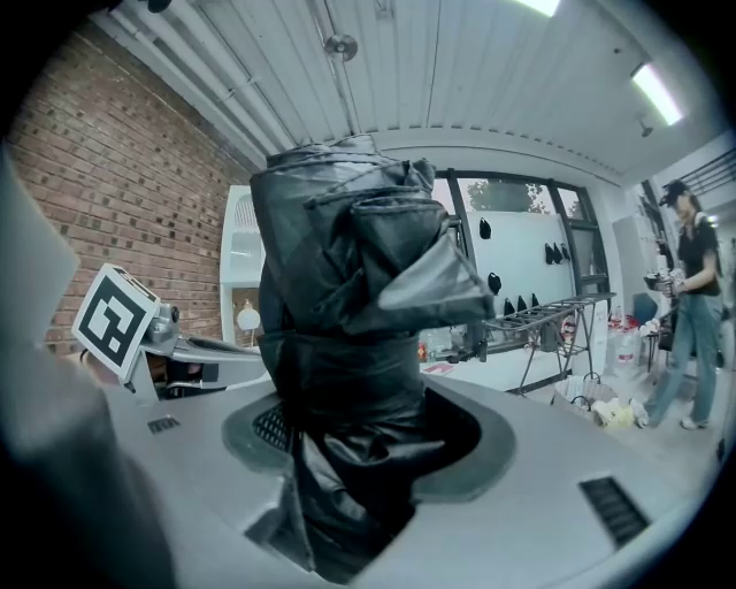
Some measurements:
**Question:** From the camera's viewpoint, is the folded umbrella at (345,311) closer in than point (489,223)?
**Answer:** yep

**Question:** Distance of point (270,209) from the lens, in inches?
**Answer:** approximately 2.5 inches

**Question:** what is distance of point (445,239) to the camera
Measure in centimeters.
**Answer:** approximately 6.9 centimeters

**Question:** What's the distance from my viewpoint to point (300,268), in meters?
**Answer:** approximately 0.067 meters

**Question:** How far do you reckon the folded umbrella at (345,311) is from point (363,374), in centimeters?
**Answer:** approximately 2.8 centimeters

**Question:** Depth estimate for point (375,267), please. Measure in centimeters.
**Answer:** approximately 6.6 centimeters

